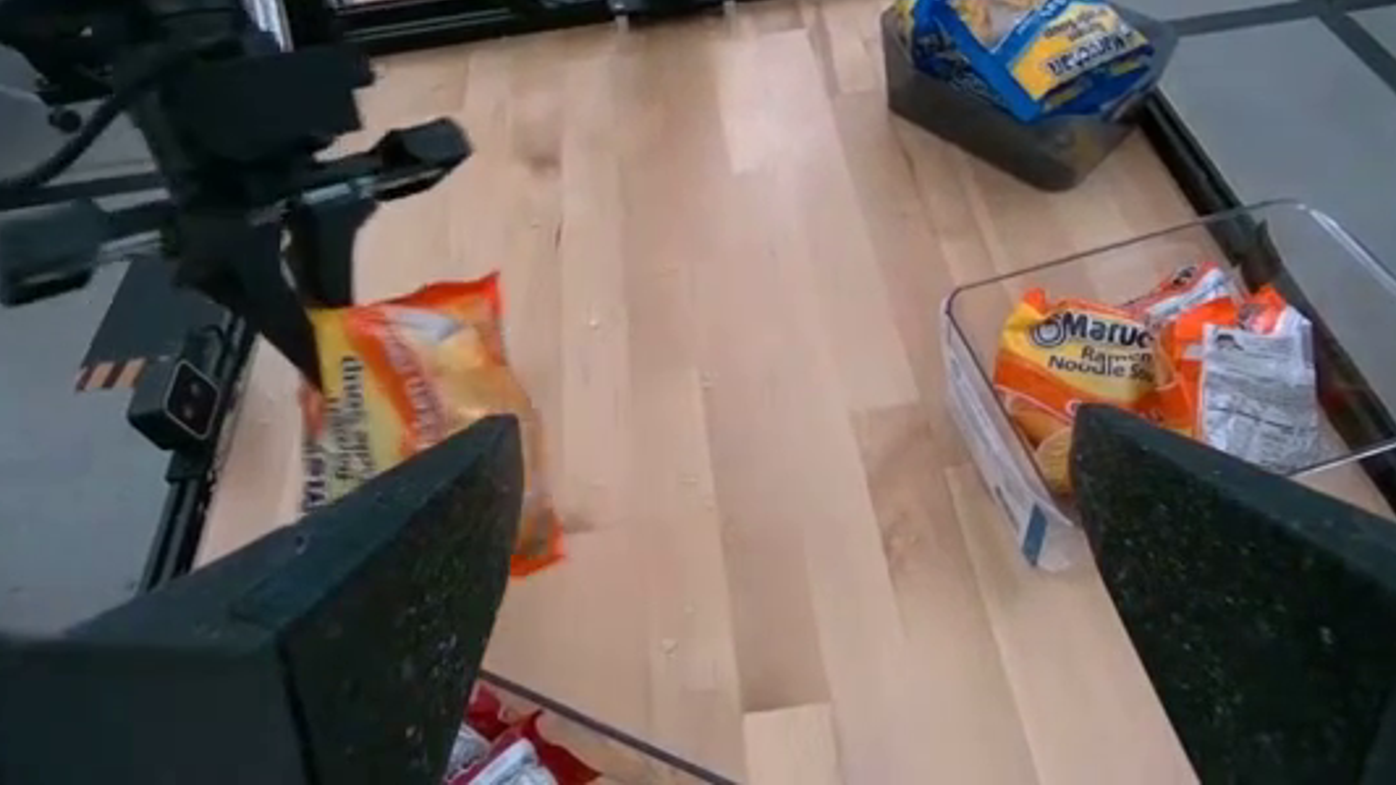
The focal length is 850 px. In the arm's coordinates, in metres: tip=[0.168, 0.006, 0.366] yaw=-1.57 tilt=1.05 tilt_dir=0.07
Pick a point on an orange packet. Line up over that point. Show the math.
Orange packet: at (417, 409)
Where the gripper would land: below the picture
Error right in the picture ≈ -0.160 m
Error up in the picture ≈ 0.139 m
Picture right, in the arm's axes = (cos(yaw), sin(yaw)) = (cos(-1.57), sin(-1.57)) = (0.001, -1.000)
Picture up, in the arm's axes = (-sin(yaw), cos(yaw)) = (1.000, 0.001)
Move = error right * picture right + error up * picture up = -0.160 * (0.001, -1.000) + 0.139 * (1.000, 0.001) = (0.139, 0.160) m
New position = tip + move = (0.168, 0.006) + (0.139, 0.160) = (0.307, 0.166) m
Distance to move = sqrt(0.139^2 + 0.160^2) = 0.212 m
Already lined up (within 0.02 m)? 0.212 >= 0.02, so no
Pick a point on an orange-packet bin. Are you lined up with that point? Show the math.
Orange-packet bin: at (1195, 367)
Where the gripper would land: below the picture
Error right in the picture ≈ 0.191 m
Error up in the picture ≈ 0.186 m
Picture right, in the arm's axes = (cos(yaw), sin(yaw)) = (cos(-1.57), sin(-1.57)) = (0.001, -1.000)
Picture up, in the arm's axes = (-sin(yaw), cos(yaw)) = (1.000, 0.001)
Move = error right * picture right + error up * picture up = 0.191 * (0.001, -1.000) + 0.186 * (1.000, 0.001) = (0.186, -0.191) m
New position = tip + move = (0.168, 0.006) + (0.186, -0.191) = (0.354, -0.185) m
Distance to move = sqrt(0.186^2 + (-0.191)^2) = 0.267 m
Lined up (within 0.02 m)? 0.267 >= 0.02, so no
